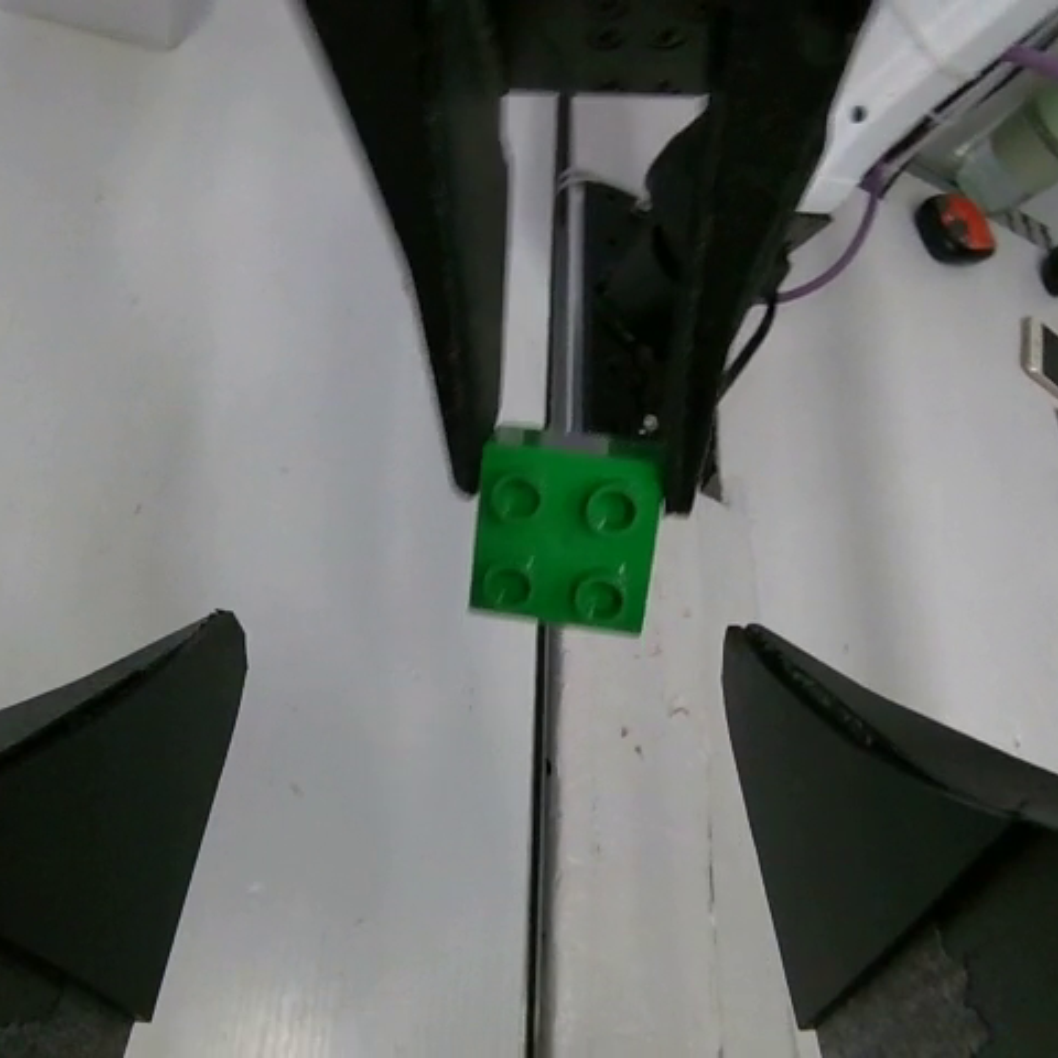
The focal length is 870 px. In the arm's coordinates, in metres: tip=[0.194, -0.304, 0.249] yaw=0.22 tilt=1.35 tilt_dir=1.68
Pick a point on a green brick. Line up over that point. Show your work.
Green brick: pixel (569, 505)
Spot straight below the gripper: (480, 636)
Offset right in the image ≈ 0.006 m
Offset up in the image ≈ 0.017 m
Image right, in the arm's axes = (cos(yaw), sin(yaw)) = (cos(0.22), sin(0.22)) = (0.976, 0.218)
Image up, in the arm's axes = (-sin(yaw), cos(yaw)) = (-0.218, 0.976)
Move = offset right × image right + offset up × image up = 0.006 × (0.976, 0.218) + 0.017 × (-0.218, 0.976) = (0.002, 0.018) m
Goal = tip + move = (0.194, -0.304) + (0.002, 0.018) = (0.196, -0.286) m
Distance to move = √(0.002² + 0.018²) = 0.018 m
Lined up before the move (within 0.02 m)? 0.018 < 0.02, so yes
